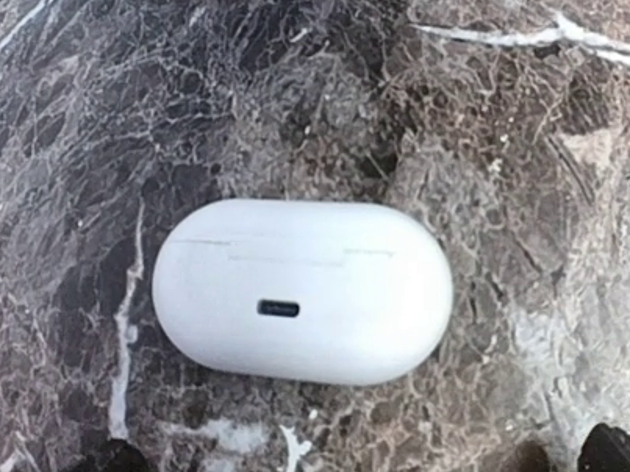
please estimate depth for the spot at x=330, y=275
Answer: around 10.6 centimeters
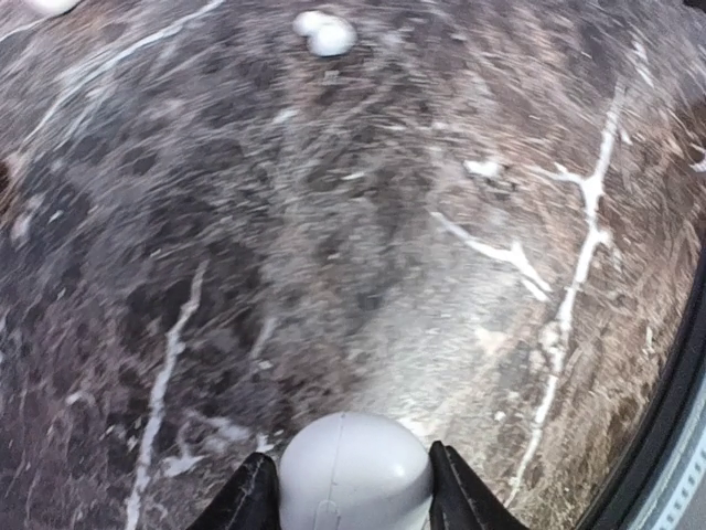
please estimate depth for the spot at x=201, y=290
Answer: around 14.3 centimeters
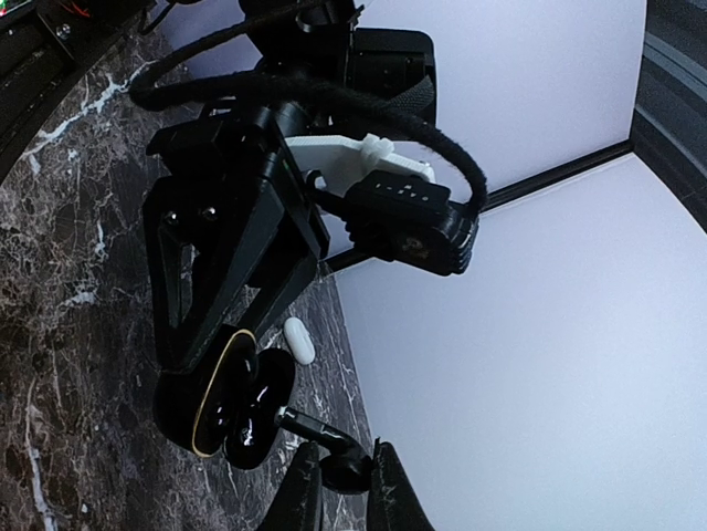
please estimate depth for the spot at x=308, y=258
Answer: around 18.6 centimeters
